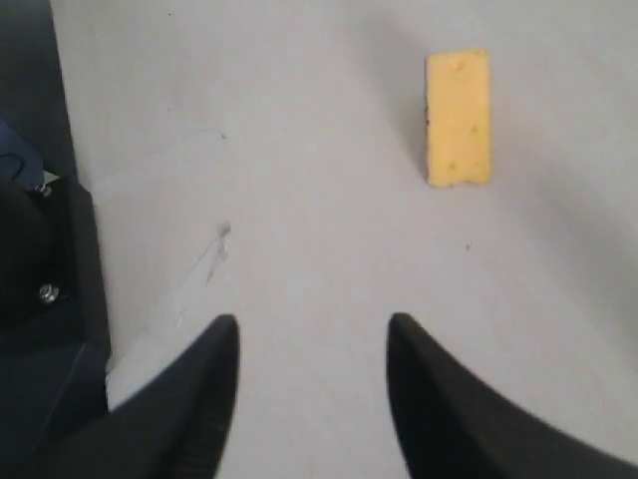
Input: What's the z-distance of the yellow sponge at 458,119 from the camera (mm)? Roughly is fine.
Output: approx. 264 millimeters
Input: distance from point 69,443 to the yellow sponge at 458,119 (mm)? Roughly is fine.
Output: approx. 241 millimeters
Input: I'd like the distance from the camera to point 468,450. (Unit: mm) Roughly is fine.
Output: approx. 90 millimeters
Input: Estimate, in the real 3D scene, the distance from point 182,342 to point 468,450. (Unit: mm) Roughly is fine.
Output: approx. 60 millimeters
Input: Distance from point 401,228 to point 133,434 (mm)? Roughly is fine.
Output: approx. 218 millimeters
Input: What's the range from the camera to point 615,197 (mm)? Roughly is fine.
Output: approx. 261 millimeters
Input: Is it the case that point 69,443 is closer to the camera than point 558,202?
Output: yes
